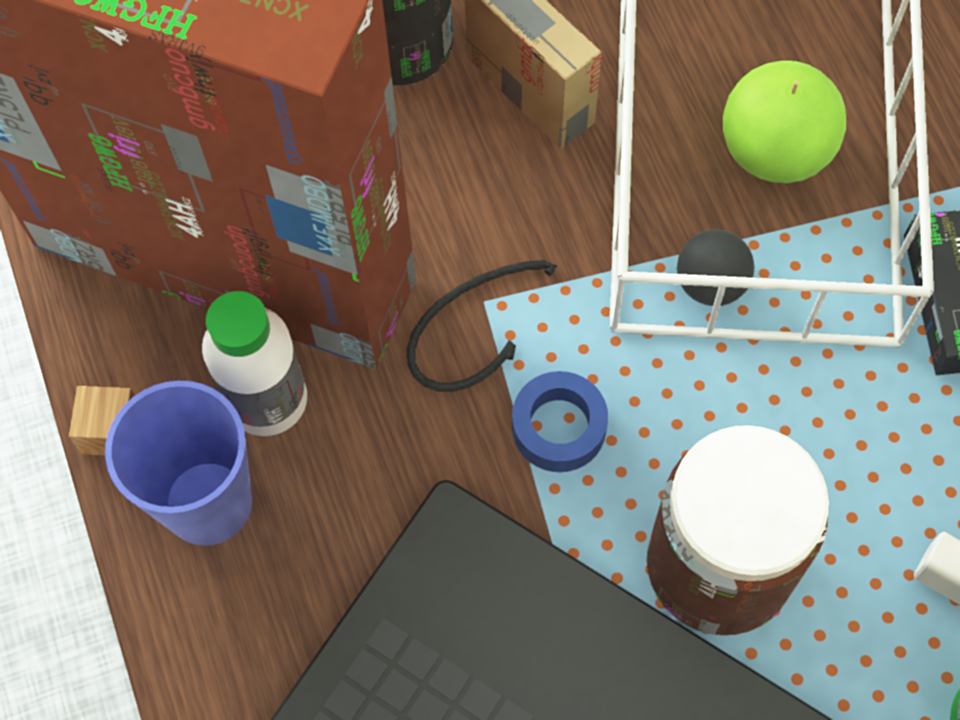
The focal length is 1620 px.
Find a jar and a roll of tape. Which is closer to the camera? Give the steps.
Jar: at (736, 529), depth ≈ 74.1 cm
Roll of tape: at (561, 391), depth ≈ 88.0 cm
Depths: 74.1 < 88.0
Answer: jar
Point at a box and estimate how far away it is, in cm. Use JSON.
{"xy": [536, 63], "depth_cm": 89.9}
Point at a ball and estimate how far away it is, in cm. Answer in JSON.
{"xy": [715, 261], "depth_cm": 87.7}
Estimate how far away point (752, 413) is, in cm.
88.8
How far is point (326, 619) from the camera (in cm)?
84.9
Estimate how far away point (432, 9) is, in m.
0.910
